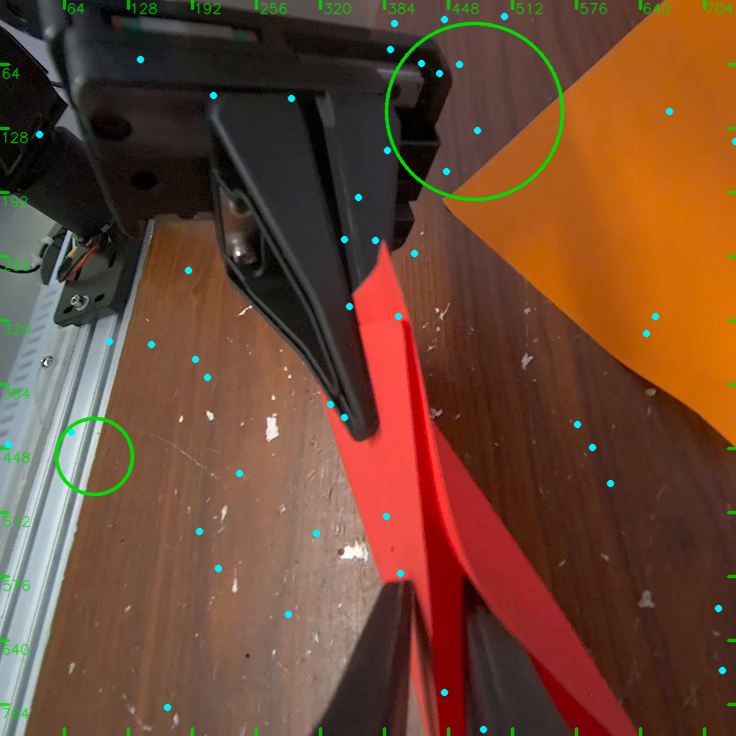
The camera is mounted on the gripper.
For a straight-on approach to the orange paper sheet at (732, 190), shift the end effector 14.3 centimetres right and 7.2 centimetres up.
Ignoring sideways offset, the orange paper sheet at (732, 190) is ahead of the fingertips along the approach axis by 14.2 centimetres.
